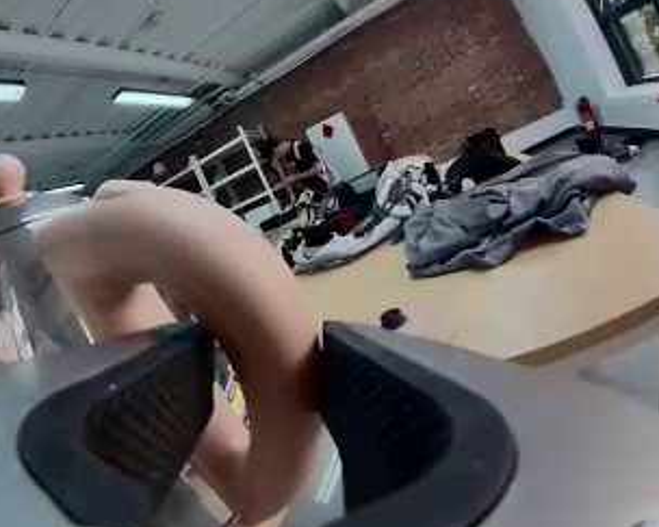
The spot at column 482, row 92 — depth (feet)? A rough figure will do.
approx. 11ft
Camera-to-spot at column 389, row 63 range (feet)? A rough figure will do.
approx. 12ft
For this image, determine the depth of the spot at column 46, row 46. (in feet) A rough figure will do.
approx. 5ft
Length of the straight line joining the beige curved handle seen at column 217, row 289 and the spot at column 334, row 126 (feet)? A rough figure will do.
approx. 13ft
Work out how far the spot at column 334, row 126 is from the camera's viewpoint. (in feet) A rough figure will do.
approx. 12ft
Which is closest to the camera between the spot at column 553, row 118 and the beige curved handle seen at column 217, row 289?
the beige curved handle seen at column 217, row 289
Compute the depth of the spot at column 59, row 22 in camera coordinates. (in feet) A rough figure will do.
approx. 5ft
